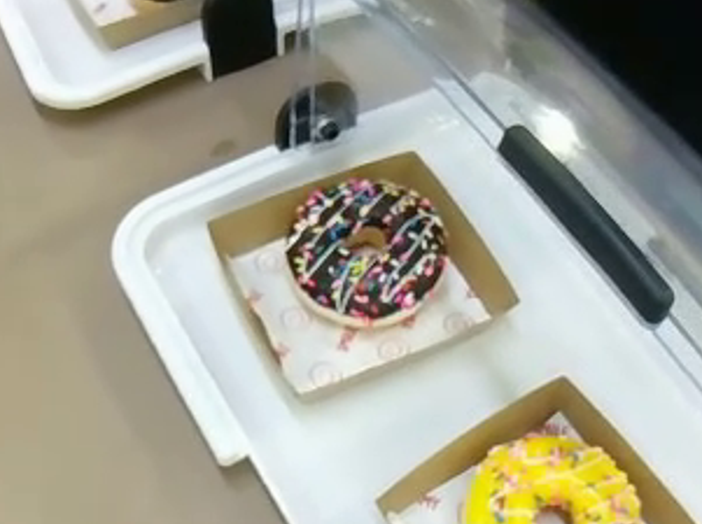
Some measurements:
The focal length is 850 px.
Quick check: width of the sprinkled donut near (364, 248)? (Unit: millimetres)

90 millimetres

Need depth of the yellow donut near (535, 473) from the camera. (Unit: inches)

16.3 inches

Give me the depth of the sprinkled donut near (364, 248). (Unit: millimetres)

496 millimetres

